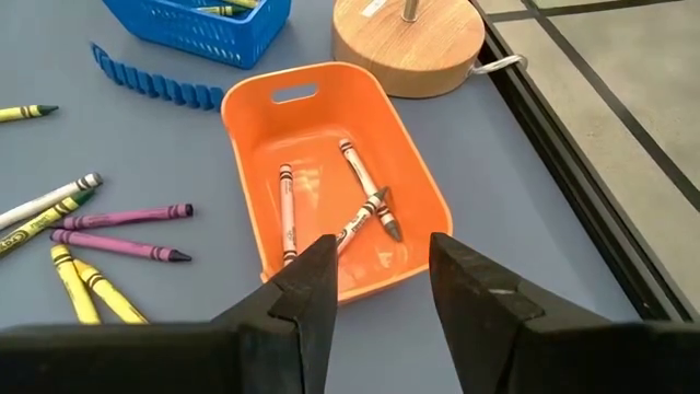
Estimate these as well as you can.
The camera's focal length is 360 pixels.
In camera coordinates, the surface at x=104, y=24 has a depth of 34.3 centimeters.
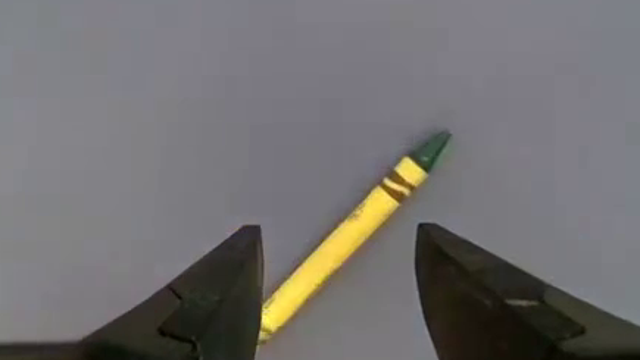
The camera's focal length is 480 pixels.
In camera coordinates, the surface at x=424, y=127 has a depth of 14.2 centimeters.
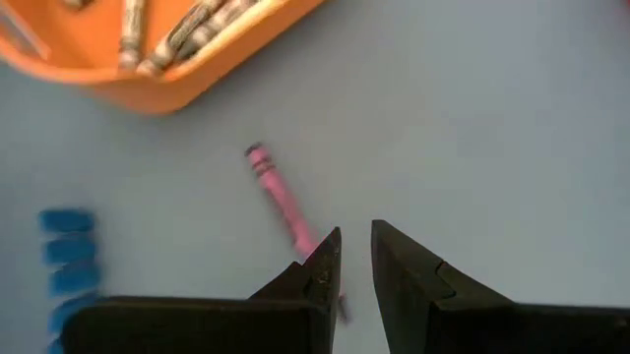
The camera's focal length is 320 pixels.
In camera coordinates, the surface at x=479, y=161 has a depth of 16.9 centimeters.
